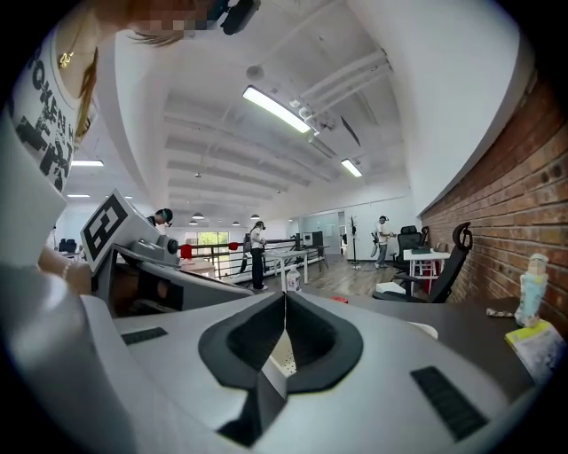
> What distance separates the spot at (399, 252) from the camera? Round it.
2.28m
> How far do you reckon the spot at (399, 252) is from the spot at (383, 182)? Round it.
2.82m
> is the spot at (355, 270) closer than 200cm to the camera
Nope
